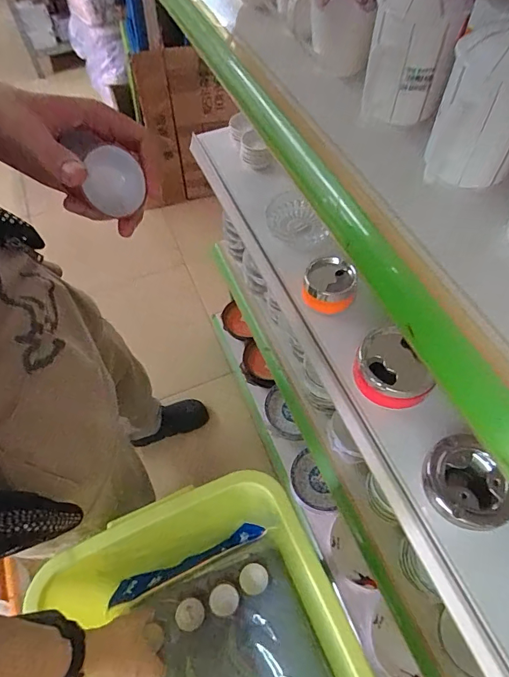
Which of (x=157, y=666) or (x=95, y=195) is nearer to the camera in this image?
(x=95, y=195)

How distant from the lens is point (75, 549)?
55.5 cm

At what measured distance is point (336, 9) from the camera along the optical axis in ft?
1.66

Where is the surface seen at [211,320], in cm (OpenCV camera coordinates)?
(-17.1, -6.9, 168.9)

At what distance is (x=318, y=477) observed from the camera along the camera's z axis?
1105 mm

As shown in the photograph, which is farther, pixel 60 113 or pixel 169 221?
pixel 169 221

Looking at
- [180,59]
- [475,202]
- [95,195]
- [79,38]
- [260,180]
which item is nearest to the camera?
[95,195]

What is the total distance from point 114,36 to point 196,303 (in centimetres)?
117.2

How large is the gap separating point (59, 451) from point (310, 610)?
523mm

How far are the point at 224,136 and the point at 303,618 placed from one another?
992 millimetres

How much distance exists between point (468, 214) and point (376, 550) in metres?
0.65

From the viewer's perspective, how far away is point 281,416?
4.053ft

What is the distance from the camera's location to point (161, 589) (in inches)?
28.21

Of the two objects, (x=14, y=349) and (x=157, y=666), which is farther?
(x=157, y=666)

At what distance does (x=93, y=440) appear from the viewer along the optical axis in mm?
521

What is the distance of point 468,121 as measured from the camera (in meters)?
0.38

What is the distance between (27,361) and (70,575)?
14.22 inches

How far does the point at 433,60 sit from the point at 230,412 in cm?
123.2

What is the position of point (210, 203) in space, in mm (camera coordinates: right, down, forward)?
(-206, -639, 2028)

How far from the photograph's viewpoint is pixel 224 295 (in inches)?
67.40

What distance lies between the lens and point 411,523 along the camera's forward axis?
52.9 centimetres

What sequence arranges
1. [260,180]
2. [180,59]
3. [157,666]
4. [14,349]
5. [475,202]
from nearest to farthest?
[14,349]
[475,202]
[157,666]
[260,180]
[180,59]

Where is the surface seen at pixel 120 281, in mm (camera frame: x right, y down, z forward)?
(-587, -247, 1860)
